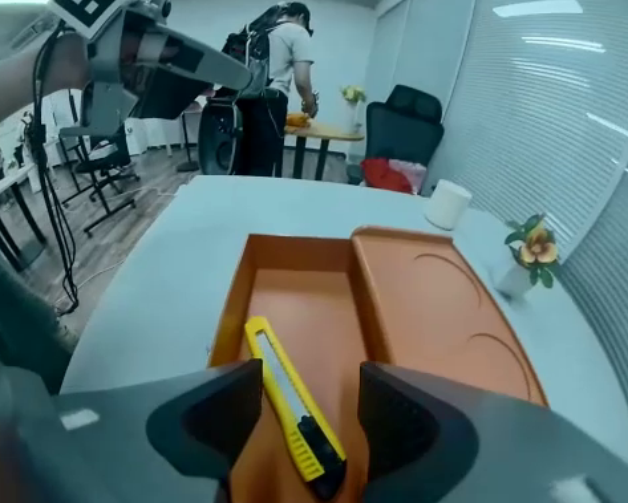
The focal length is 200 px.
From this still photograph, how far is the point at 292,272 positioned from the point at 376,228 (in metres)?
0.112

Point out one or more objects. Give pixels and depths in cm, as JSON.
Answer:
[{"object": "knife", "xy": [288, 401], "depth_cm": 12.3}, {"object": "box", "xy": [291, 289], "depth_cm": 22.6}, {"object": "lid", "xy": [437, 303], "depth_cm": 15.7}]

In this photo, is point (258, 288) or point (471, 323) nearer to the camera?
point (471, 323)

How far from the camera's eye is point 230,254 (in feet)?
0.858

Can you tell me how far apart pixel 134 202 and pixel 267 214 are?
2.303 metres

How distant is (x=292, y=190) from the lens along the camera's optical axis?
0.436 meters

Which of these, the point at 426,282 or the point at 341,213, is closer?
the point at 426,282

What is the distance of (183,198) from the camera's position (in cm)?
36.1

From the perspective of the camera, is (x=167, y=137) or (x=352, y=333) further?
(x=167, y=137)

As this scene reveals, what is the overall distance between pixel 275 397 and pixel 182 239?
10.02 inches

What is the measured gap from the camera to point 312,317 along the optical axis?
0.661 feet

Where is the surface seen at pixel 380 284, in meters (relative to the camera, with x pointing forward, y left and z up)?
(0.166, -0.057, -0.028)

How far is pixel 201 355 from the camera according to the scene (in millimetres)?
157

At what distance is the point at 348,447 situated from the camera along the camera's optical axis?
111 millimetres

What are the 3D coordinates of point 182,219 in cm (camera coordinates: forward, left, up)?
(30.7, 22.3, 5.7)

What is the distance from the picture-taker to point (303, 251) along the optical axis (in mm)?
231

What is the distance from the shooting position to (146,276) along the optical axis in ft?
0.688

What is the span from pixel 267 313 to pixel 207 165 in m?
1.209
